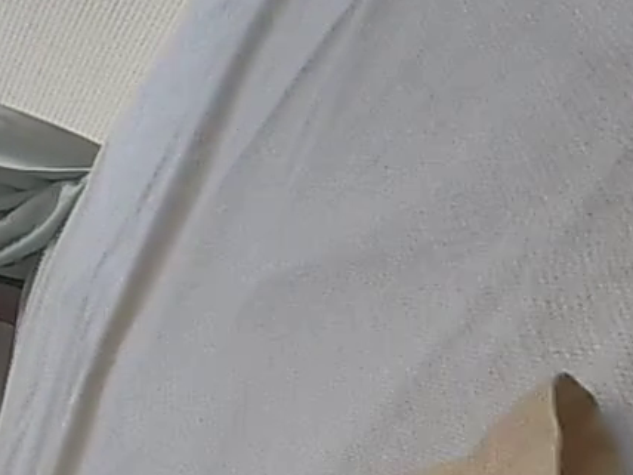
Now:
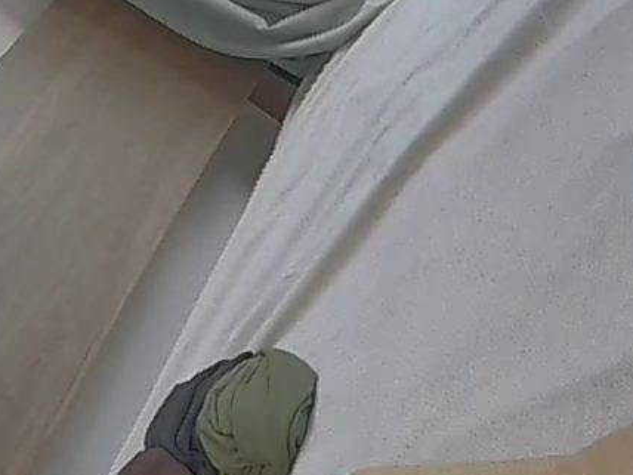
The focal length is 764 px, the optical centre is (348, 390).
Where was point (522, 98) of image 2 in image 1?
[178, 271]
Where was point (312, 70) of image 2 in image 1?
[30, 270]
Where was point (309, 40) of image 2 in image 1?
[18, 244]
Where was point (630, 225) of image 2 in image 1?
[263, 382]
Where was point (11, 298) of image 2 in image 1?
out of view
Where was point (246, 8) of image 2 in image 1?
out of view
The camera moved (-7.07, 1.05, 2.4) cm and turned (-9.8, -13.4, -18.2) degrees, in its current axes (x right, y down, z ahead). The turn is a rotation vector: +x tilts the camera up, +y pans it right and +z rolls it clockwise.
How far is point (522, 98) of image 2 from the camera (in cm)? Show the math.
In image 1: (178, 271)
Lens distortion: too large to triangulate
Estimated depth: about 49.6 cm
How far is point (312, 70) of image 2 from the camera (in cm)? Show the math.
In image 1: (30, 270)
Lens distortion: too large to triangulate
Estimated depth: about 132.9 cm
